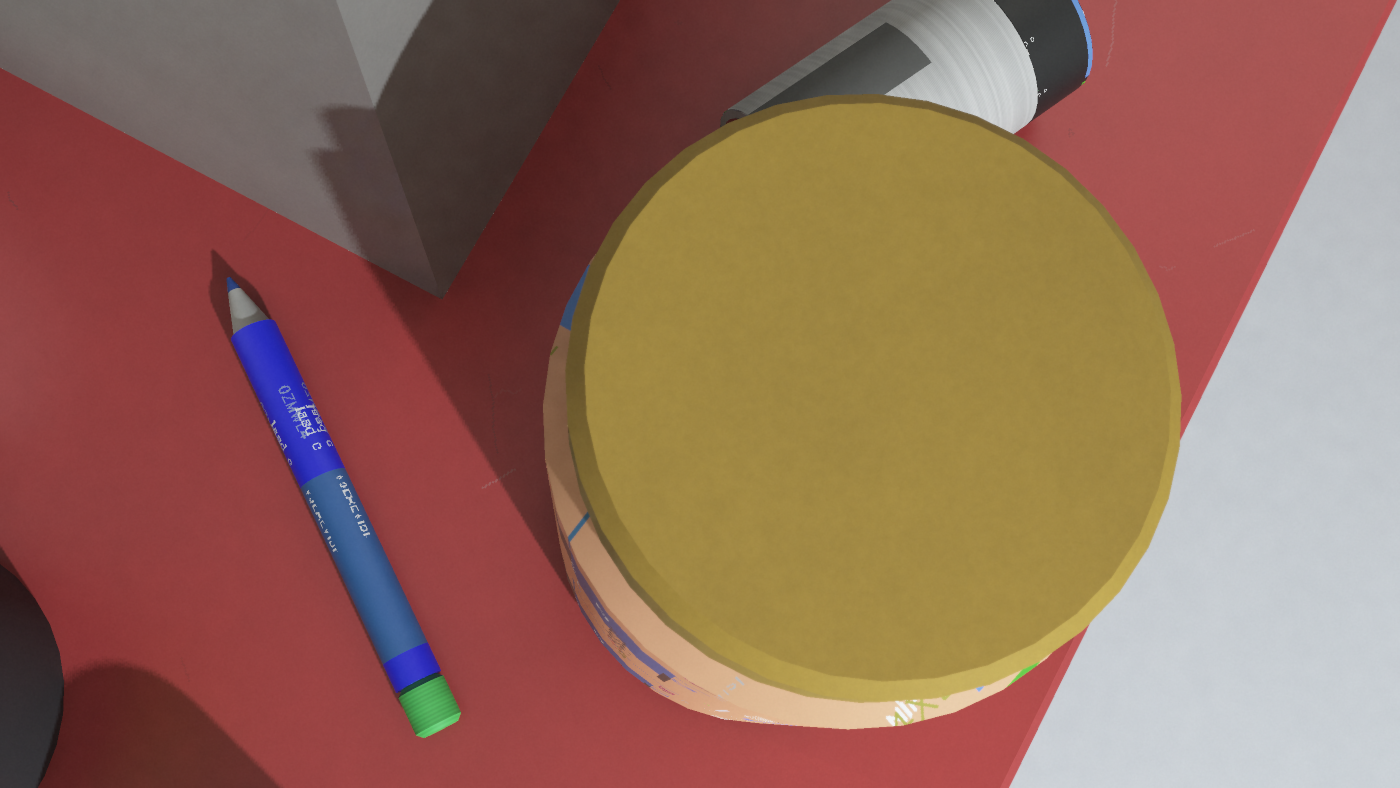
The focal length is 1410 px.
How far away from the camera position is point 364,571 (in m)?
0.240

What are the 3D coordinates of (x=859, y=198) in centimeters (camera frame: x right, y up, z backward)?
(1.7, 2.1, -15.2)

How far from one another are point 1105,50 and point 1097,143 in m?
0.020

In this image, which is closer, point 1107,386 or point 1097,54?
point 1107,386

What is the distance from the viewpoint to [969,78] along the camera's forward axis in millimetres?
244

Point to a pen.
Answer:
[341,518]

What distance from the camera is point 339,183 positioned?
0.220 metres

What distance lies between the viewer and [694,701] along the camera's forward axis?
0.202 m

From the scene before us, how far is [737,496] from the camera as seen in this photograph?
0.471ft

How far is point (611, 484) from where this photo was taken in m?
0.143

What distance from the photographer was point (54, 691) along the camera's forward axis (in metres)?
0.236

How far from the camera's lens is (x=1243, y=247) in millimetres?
275

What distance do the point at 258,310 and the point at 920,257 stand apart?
14.3cm

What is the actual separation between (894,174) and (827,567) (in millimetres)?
43

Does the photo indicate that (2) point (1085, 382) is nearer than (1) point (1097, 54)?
Yes

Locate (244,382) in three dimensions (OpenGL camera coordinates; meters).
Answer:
(-0.082, 0.002, -0.254)

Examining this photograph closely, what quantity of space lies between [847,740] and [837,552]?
0.115 m

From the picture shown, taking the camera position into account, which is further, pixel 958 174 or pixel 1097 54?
pixel 1097 54
